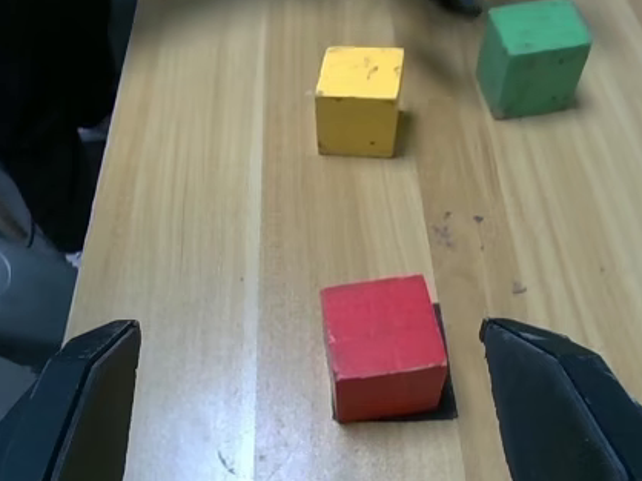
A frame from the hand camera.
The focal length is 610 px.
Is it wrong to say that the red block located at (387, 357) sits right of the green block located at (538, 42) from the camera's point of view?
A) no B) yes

B

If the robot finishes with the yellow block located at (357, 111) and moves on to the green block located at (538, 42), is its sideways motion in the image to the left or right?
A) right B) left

A

